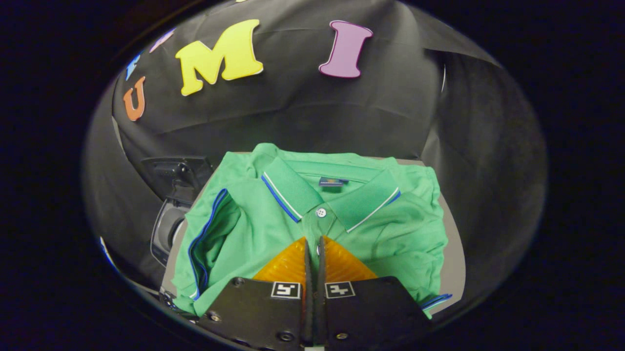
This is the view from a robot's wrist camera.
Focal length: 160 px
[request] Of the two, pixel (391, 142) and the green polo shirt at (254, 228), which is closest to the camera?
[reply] The green polo shirt at (254, 228)
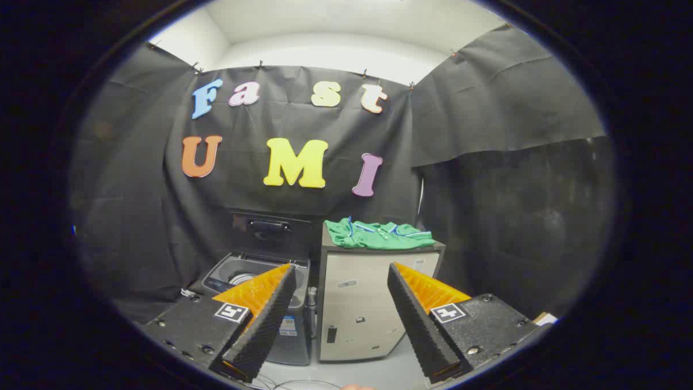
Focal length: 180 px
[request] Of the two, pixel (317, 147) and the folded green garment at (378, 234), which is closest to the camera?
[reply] The folded green garment at (378, 234)
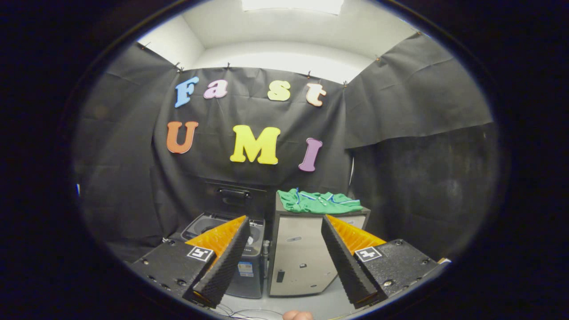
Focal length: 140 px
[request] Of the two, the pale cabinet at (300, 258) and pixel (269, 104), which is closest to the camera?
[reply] The pale cabinet at (300, 258)
